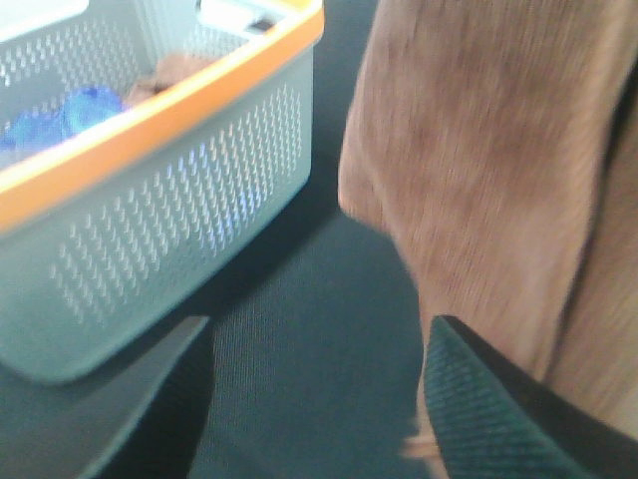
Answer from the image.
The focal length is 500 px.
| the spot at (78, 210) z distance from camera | 30 centimetres |
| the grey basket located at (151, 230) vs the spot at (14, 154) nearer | The grey basket located at (151, 230) |
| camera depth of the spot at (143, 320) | 40 centimetres |
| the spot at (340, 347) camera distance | 40 centimetres |
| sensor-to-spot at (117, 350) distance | 39 centimetres |
